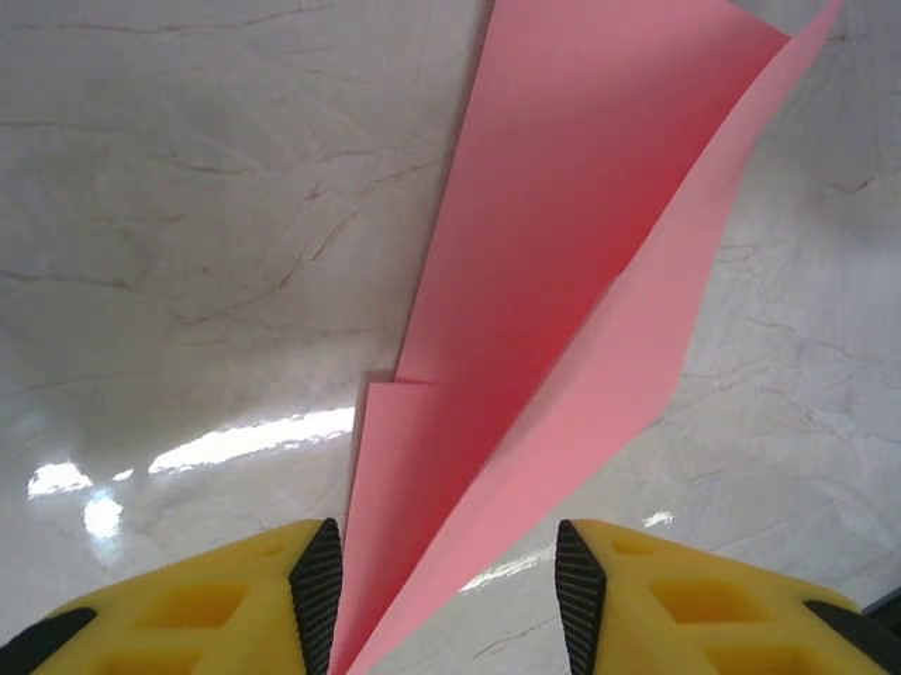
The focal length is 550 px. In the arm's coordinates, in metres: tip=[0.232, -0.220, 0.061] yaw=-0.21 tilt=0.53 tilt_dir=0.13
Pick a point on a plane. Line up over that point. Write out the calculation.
Plane: pixel (563, 281)
Going straight down, the gripper lands at: (353, 441)
Error right in the image ~ 0.058 m
Error up in the image ~ 0.033 m
Image right, in the arm's axes = (cos(yaw), sin(yaw)) = (cos(-0.21), sin(-0.21)) = (0.978, -0.208)
Image up, in the arm's axes = (-sin(yaw), cos(yaw)) = (0.208, 0.978)
Move = error right * image right + error up * image up = 0.058 * (0.978, -0.208) + 0.033 * (0.208, 0.978) = (0.064, 0.020) m
Target = tip + move = (0.232, -0.220) + (0.064, 0.020) = (0.296, -0.200) m
Length of the move = sqrt(0.064**2 + 0.020**2) = 0.067 m
Lined up before the move (within 0.02 m)? 0.067 >= 0.02, so no
